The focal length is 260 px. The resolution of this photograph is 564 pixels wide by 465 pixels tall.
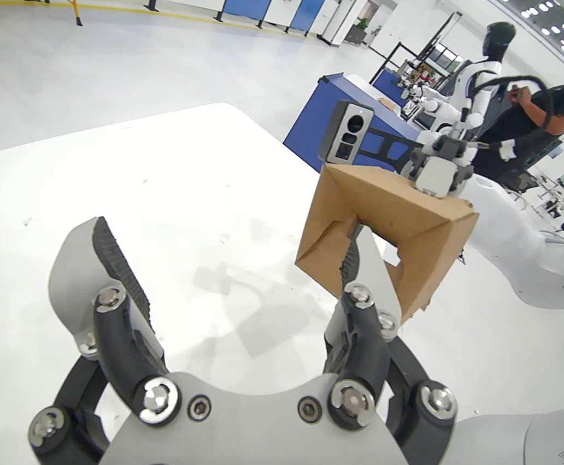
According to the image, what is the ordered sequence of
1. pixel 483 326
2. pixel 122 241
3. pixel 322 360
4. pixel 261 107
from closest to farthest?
pixel 122 241 → pixel 322 360 → pixel 483 326 → pixel 261 107

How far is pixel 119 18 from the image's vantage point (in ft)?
7.342

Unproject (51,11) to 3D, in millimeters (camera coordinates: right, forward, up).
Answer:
(-1891, 1755, 1840)

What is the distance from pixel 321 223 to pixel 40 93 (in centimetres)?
188.3

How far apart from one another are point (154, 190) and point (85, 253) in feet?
1.241

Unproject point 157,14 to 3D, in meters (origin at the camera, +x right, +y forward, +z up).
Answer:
(-1.450, 2.747, 2.571)

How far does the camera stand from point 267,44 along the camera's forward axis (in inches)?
163.85

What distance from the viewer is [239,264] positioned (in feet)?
1.358

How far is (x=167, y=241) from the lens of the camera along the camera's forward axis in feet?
1.214

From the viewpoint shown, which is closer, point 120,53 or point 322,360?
point 322,360

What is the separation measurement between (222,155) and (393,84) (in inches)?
103.94

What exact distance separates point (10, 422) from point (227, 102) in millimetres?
2459

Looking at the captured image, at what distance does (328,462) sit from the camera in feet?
0.178

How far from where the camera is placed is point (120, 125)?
0.461 m

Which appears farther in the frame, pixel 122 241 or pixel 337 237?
pixel 122 241

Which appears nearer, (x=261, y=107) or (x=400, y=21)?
(x=261, y=107)

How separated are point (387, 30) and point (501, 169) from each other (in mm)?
5848

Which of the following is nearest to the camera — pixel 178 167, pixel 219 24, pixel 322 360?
pixel 322 360

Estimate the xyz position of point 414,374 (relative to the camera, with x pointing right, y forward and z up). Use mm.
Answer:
(40, 81, -42)

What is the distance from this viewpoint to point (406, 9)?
568.0 centimetres

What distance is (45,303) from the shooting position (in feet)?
0.803

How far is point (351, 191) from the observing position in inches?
7.40

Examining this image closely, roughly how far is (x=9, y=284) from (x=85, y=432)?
0.293 m
